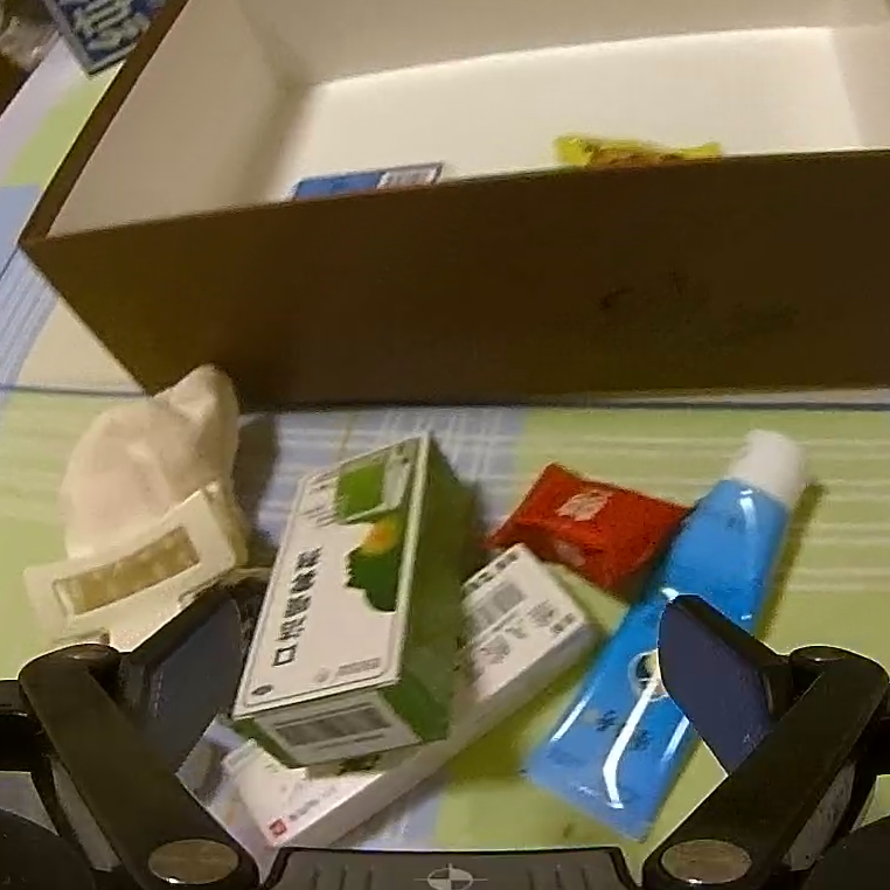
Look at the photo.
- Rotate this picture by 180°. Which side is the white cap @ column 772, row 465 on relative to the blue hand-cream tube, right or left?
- left
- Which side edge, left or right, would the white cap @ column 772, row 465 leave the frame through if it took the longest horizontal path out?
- left
